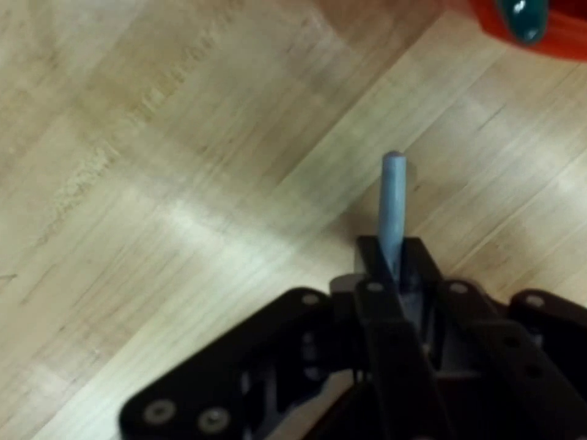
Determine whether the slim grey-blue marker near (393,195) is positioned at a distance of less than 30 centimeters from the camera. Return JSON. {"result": true}
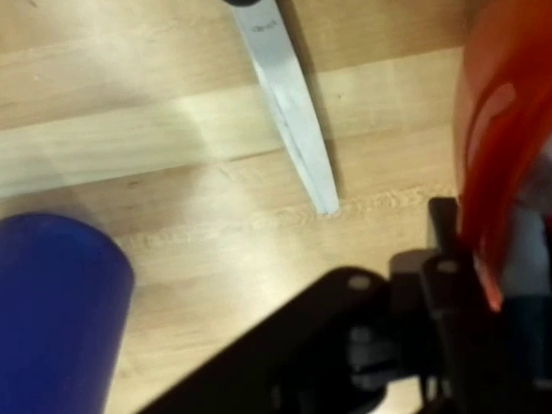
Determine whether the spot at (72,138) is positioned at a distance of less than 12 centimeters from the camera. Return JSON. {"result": false}
